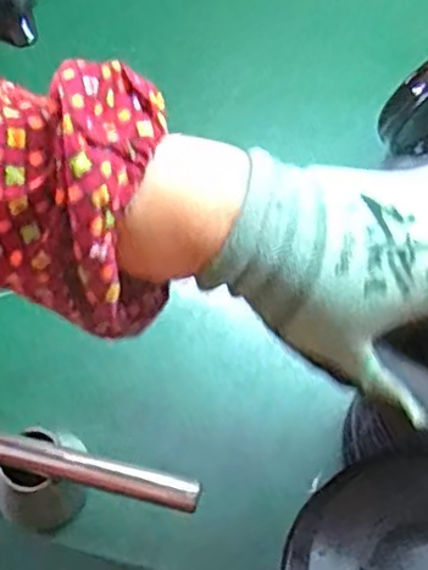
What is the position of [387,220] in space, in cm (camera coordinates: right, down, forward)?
(7.2, -2.7, 31.7)

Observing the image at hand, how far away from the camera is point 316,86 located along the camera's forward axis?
1095 millimetres

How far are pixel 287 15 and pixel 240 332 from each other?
0.64 meters

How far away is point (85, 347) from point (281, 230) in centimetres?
28.3

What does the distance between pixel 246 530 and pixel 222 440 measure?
0.200 feet

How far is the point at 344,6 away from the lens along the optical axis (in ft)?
3.35

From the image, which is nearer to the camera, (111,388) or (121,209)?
(121,209)

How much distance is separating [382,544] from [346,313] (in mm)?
106

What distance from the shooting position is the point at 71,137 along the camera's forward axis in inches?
11.11

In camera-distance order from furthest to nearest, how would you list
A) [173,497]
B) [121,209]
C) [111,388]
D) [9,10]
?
[9,10] → [111,388] → [173,497] → [121,209]

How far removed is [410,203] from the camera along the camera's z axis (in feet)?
1.07

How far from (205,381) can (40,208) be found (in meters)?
0.28

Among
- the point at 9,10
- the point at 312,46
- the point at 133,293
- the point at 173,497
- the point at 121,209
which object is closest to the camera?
the point at 121,209

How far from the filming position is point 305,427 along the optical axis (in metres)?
0.53

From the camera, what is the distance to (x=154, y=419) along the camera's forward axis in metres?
0.54

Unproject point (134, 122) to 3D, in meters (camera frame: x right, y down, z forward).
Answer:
(-0.032, -0.066, 0.313)

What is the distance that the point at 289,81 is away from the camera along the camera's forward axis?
43.81 inches

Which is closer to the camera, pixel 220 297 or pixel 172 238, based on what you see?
pixel 172 238

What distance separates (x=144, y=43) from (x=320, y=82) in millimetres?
264

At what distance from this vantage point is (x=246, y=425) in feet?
1.77

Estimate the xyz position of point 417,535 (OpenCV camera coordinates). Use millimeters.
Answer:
(88, 108, 341)

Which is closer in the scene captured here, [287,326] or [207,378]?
[287,326]

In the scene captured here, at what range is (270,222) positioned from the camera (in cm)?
30.7
